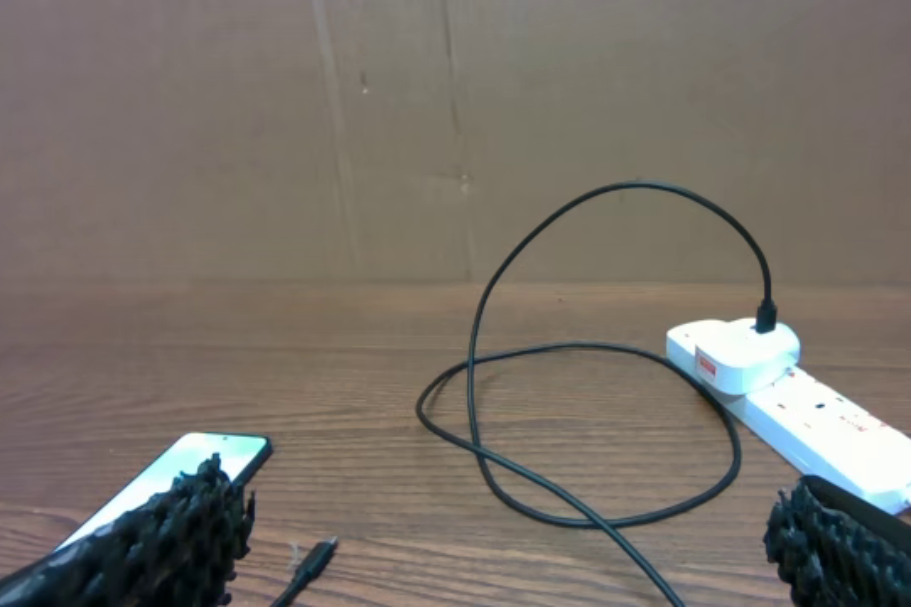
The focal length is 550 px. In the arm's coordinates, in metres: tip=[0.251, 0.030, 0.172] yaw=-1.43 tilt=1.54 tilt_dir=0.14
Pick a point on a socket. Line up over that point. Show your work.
Socket: pixel (798, 397)
Where the gripper would land: below the picture
Offset right in the picture: about 0.172 m
Offset up in the picture: about 0.229 m
Picture right, in the arm's axes = (cos(yaw), sin(yaw)) = (cos(-1.43), sin(-1.43)) = (0.140, -0.990)
Picture up, in the arm's axes = (-sin(yaw), cos(yaw)) = (0.990, 0.140)
Move = offset right * picture right + offset up * picture up = 0.172 * (0.140, -0.990) + 0.229 * (0.990, 0.140) = (0.251, -0.138) m
Target = tip + move = (0.251, 0.030) + (0.251, -0.138) = (0.502, -0.108) m
Length of the move = sqrt(0.251^2 + (-0.138)^2) = 0.286 m
Lined up before the move (within 0.02 m)? 0.286 >= 0.02, so no
